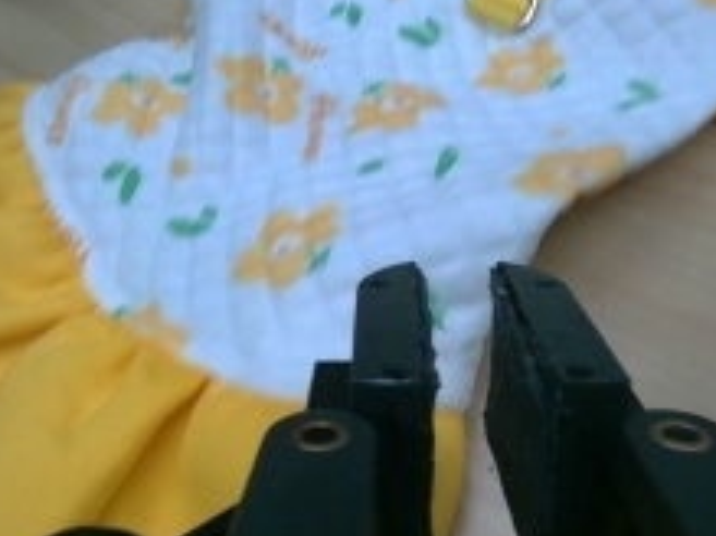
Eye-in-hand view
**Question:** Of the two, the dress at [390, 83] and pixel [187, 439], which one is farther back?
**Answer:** the dress at [390, 83]

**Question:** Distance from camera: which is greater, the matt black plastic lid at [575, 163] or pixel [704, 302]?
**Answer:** This photo doesn't show any matt black plastic lid.

